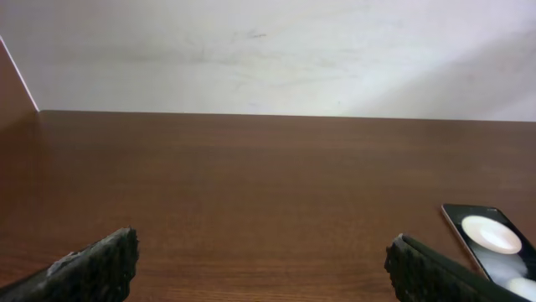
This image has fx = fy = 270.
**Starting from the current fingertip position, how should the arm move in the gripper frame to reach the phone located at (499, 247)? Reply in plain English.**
10.0 inches to the right, 6.0 inches down and 5.8 inches forward, gripper frame.

